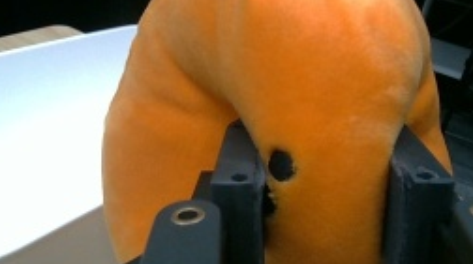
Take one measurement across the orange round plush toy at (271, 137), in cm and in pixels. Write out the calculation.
Real size ≈ 8.8 cm
Edges: (104, 137), (442, 137)
Size in pixels = 442 − 104 = 338 px
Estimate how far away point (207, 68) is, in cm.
8.8
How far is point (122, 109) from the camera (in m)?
0.103
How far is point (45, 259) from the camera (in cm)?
17.7
